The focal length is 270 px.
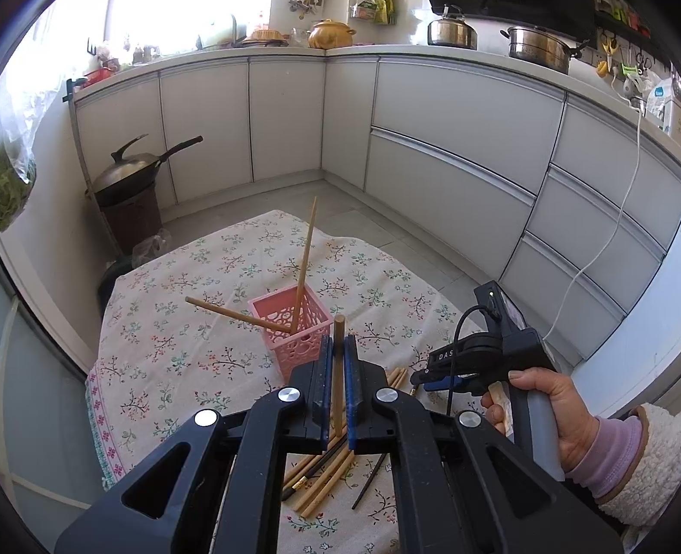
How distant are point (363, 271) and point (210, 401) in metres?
0.35

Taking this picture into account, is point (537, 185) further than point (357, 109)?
No

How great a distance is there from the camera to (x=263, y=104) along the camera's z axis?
39.74 inches

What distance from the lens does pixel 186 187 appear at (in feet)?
3.42

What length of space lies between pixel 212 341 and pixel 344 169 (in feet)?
3.72

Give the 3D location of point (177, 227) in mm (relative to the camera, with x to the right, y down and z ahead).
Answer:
(-753, -230, 1052)

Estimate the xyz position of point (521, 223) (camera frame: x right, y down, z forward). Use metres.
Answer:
(0.532, -0.158, 0.641)

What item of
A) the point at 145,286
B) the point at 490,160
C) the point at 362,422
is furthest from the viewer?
the point at 490,160

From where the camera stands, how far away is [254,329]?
0.39 meters

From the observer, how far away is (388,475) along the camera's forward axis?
0.24 meters

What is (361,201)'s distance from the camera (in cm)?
130.5

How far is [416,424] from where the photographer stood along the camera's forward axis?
0.209 feet

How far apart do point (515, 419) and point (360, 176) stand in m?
1.19

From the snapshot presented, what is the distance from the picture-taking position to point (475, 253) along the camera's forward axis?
829 millimetres

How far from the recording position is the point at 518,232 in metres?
0.66

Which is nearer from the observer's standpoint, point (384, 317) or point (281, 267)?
point (384, 317)

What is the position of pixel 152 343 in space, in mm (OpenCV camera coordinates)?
(-304, 106, 340)

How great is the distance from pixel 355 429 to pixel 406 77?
3.429ft

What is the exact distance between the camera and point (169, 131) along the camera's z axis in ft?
2.72

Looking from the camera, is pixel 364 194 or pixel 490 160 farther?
pixel 364 194

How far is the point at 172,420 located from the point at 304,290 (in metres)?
0.25

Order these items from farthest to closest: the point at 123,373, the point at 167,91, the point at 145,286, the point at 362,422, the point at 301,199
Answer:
the point at 301,199, the point at 167,91, the point at 145,286, the point at 123,373, the point at 362,422

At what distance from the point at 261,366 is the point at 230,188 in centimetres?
111.7
